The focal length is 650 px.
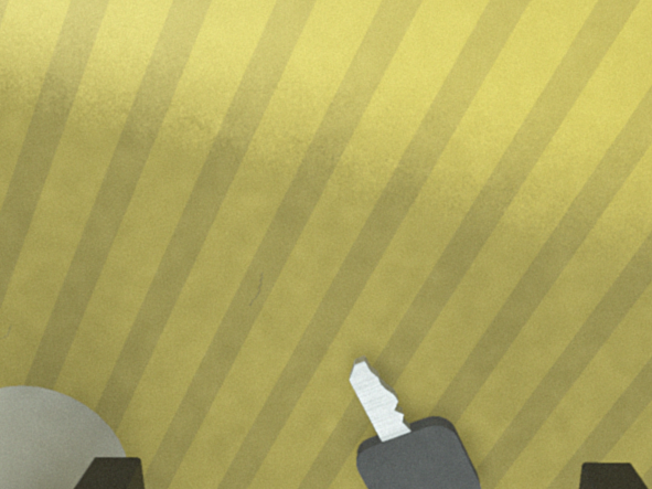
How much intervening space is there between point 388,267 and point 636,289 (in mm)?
52

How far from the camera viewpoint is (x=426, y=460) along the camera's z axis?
150 millimetres

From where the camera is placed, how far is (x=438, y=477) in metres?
0.152

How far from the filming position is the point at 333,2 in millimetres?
120

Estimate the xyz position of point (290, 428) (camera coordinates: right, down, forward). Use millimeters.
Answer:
(-8, 43, 154)

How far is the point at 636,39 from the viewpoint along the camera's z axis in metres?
0.119

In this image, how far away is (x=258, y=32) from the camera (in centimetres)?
12.3

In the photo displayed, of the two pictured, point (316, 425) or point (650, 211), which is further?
point (316, 425)

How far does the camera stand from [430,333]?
0.143 m

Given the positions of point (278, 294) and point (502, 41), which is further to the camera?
point (278, 294)

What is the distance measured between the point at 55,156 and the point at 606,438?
13.6cm

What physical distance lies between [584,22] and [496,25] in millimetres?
16

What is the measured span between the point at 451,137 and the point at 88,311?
0.088 meters

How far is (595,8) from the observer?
0.385 feet

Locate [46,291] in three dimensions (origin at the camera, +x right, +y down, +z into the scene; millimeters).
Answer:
(-62, 11, 145)

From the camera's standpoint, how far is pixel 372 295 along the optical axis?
14.0cm
